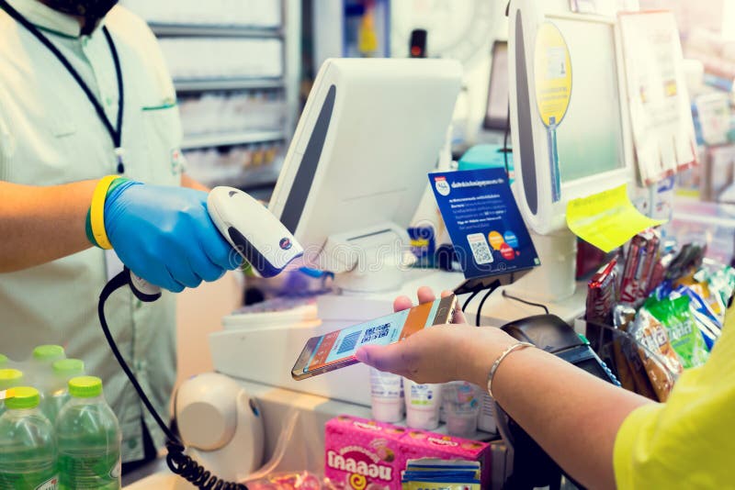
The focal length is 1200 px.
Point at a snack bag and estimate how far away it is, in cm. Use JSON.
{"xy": [656, 353], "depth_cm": 125.8}
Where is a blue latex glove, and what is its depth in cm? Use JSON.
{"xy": [166, 235], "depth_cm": 120.6}
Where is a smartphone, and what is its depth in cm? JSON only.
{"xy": [368, 335], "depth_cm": 112.9}
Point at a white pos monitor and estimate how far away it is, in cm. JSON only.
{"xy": [365, 163], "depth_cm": 132.6}
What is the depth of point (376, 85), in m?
1.266
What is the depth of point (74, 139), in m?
1.523
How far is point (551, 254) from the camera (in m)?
1.380
